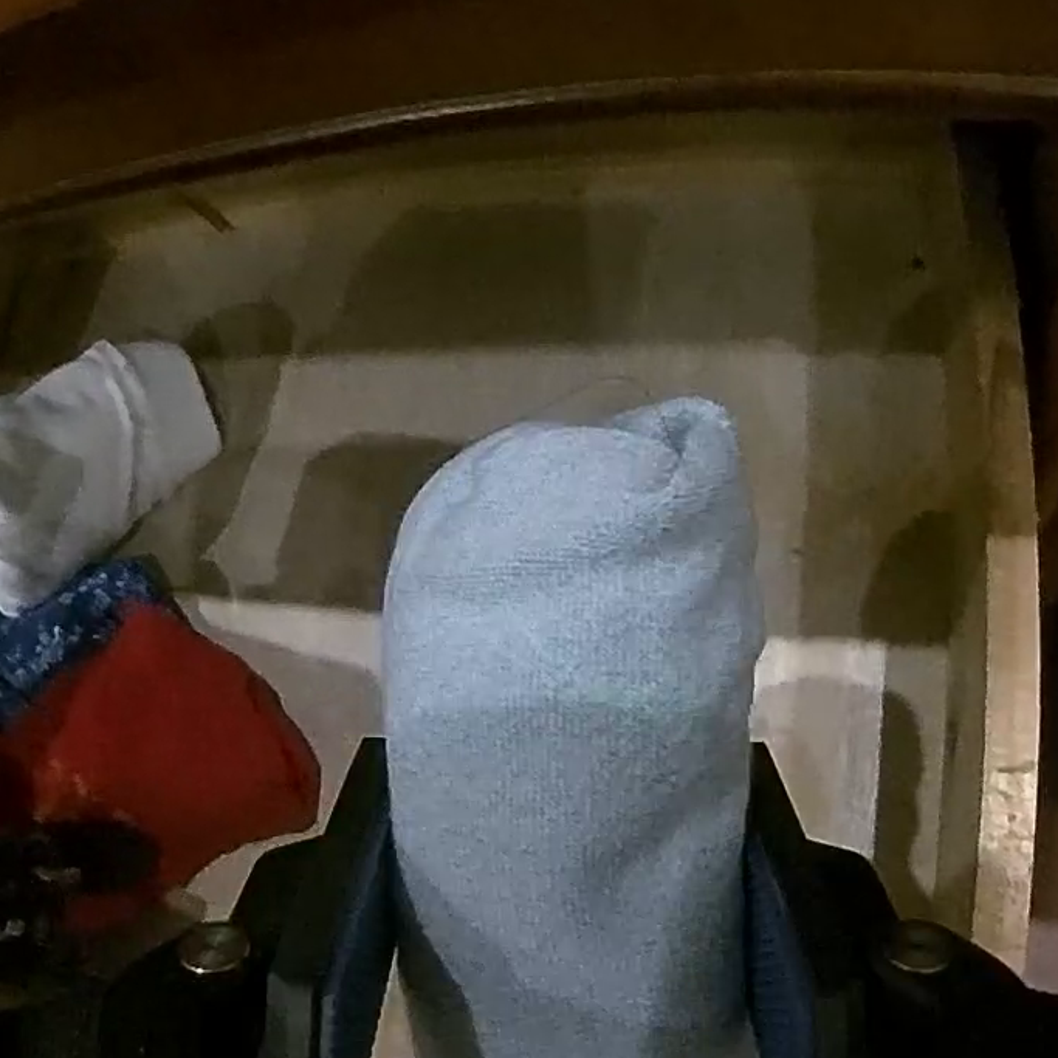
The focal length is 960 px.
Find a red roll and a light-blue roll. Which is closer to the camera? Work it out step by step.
Red roll: at (163, 758), depth ≈ 21.7 cm
Light-blue roll: at (581, 804), depth ≈ 8.8 cm
Compare the depths: 8.8 < 21.7
Answer: light-blue roll
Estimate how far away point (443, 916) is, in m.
0.092
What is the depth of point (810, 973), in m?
0.076
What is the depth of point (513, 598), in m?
0.094
